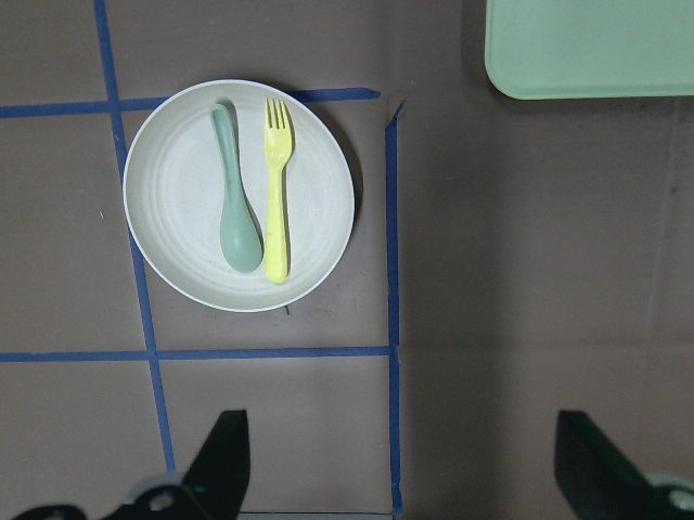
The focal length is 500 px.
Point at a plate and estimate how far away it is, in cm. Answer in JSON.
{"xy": [171, 179], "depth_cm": 45.4}
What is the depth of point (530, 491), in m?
0.52
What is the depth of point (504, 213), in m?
0.45
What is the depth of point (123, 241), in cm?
47.5
